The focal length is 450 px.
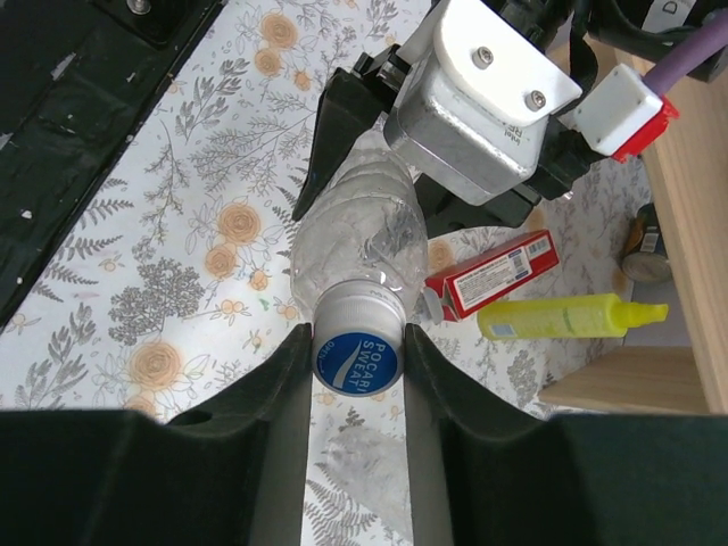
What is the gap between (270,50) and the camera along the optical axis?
46.1 cm

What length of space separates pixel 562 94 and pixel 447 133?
4.2cm

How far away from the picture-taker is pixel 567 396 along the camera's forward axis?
21.72 inches

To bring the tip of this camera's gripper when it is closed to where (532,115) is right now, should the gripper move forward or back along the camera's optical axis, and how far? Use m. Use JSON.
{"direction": "back", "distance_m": 0.023}

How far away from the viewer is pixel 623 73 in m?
0.118

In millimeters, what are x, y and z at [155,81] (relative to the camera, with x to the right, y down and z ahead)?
(-192, -180, 406)

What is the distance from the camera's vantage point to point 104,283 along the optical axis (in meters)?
0.365

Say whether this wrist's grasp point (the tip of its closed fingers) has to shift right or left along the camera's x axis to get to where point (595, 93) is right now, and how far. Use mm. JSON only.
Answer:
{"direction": "right", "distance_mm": 66}

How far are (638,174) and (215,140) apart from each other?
2.328 feet

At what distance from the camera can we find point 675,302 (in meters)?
0.669

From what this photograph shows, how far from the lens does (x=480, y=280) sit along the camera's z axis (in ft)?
1.670

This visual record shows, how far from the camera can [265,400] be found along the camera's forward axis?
84 millimetres

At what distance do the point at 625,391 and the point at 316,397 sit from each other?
0.519 meters

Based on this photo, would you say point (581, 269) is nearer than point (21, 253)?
No

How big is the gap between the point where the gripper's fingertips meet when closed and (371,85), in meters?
0.098

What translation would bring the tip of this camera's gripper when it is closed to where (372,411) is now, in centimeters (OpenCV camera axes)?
(1.0, 12.1, 31.9)

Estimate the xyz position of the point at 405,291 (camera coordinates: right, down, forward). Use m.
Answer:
(0.015, 0.005, 0.165)

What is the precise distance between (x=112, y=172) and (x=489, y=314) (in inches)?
16.50

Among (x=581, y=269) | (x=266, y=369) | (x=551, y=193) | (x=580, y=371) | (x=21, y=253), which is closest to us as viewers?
(x=266, y=369)

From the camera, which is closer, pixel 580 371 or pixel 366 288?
pixel 366 288

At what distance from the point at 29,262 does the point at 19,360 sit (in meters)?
0.075

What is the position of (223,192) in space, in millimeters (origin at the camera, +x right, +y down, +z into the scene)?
(-133, -80, 421)

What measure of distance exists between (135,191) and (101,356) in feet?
0.465

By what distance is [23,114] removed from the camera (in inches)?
13.83

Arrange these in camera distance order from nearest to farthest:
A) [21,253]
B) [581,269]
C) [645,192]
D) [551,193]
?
[551,193] < [21,253] < [581,269] < [645,192]

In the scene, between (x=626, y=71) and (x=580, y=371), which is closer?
(x=626, y=71)

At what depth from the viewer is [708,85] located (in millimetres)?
459
